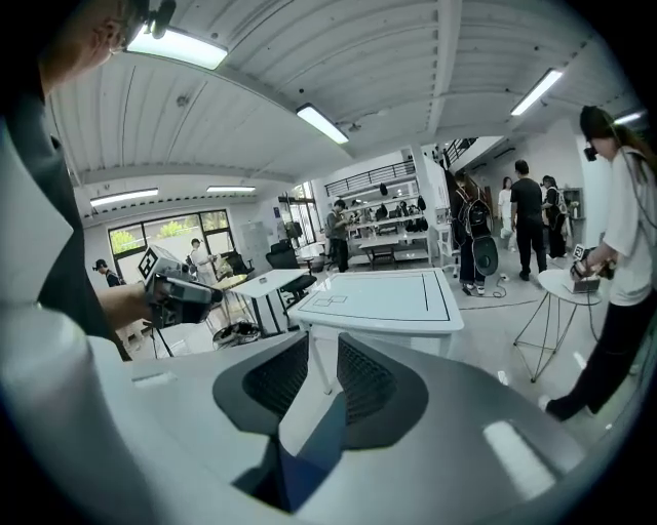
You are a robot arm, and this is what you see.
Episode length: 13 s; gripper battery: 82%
<question>I need the depth offset of the spot at pixel (354, 162) relative to the spot at pixel (366, 306), please. Round it. Use a full sentence.</question>
<answer>The extra depth of the spot at pixel (354, 162) over the spot at pixel (366, 306) is 274 centimetres.</answer>
<question>Is the spot at pixel (401, 249) nearer to the point the photo was taken from than the table at (386, 298)?</question>
<answer>No</answer>
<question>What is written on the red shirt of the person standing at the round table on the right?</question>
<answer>The shirt of the person at the round table on the right is white, not red.</answer>
<question>For the log: distance between the spot at pixel (222, 334) and the table at (386, 298)? Round it. Use a full sentence.</question>
<answer>As the crow flies, the spot at pixel (222, 334) to the table at (386, 298) is 218 centimetres.</answer>
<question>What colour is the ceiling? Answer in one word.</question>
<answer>White</answer>
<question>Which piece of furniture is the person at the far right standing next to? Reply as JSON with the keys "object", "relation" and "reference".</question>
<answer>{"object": "person at the far right", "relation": "next to", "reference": "small round table"}</answer>
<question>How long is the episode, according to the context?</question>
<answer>13 s</answer>
<question>What is the depth value of the spot at pixel (416, 149)? Round it. Use a full sentence.</question>
<answer>The spot at pixel (416, 149) lies at roughly 268 centimetres from the camera.</answer>
